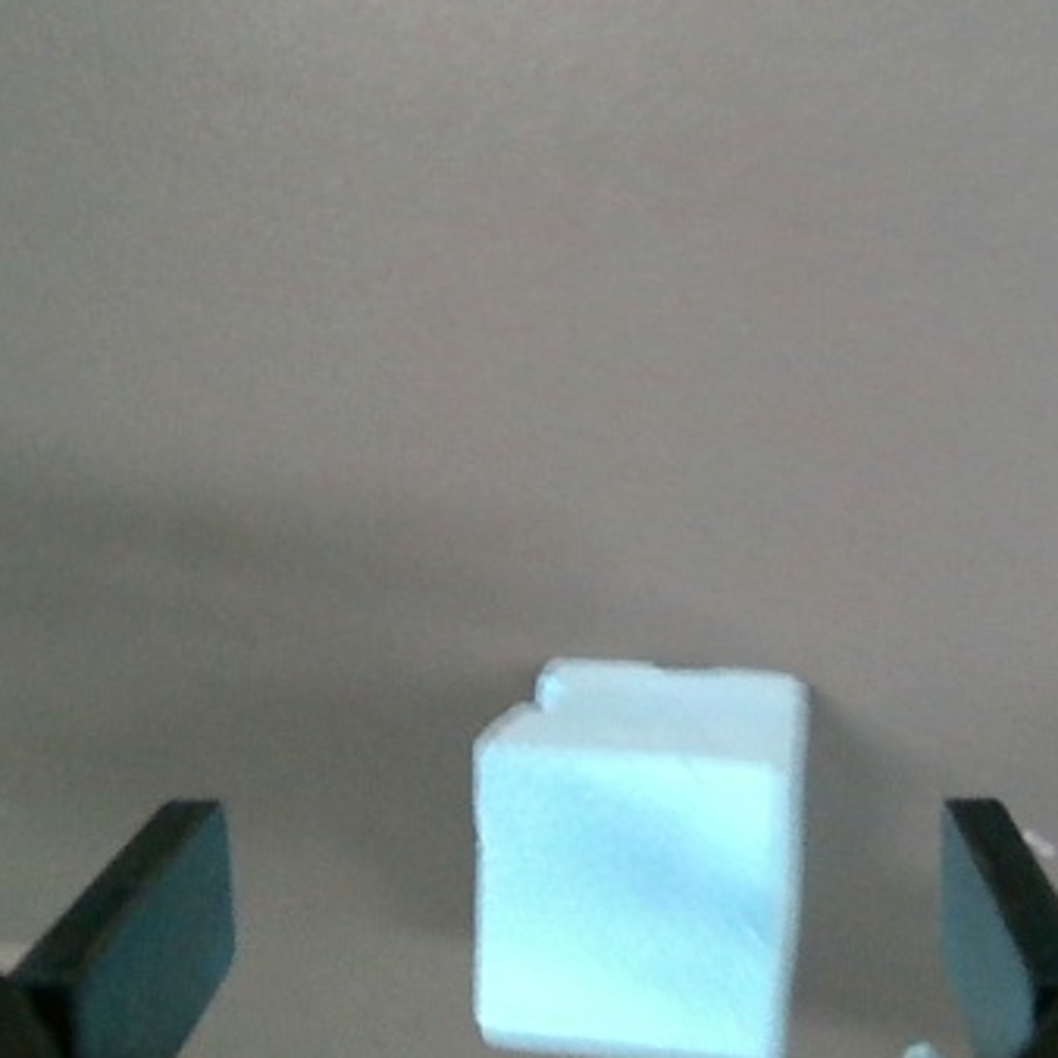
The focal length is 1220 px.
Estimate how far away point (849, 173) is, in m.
0.27
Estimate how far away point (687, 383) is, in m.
0.28
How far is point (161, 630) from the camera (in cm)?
30.4
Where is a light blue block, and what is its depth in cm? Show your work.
Position in the image: (636, 799)
Endpoints: (479, 861), (798, 872)
Apparent size = √((798 - 479)² + (872 - 861)²) = 319 px
Real size ≈ 6.1 cm
Distance = focal length × real size / apparent size = 1220 × 6.1 / 319 = 23.3 cm
